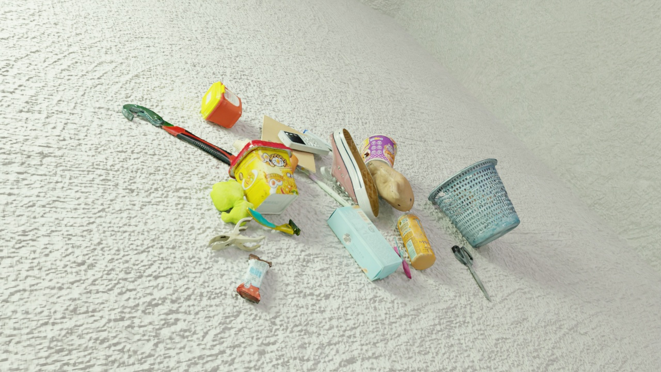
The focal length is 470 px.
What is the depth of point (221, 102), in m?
1.079
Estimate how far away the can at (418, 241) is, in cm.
115.4
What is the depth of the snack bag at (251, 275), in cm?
80.2
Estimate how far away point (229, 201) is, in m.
0.892
